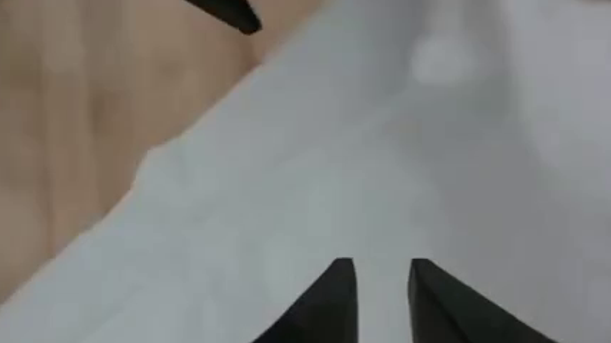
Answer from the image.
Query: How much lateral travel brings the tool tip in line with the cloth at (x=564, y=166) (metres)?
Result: Right: 0.089 m
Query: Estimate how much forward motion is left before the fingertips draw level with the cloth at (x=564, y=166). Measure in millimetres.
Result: 96 mm
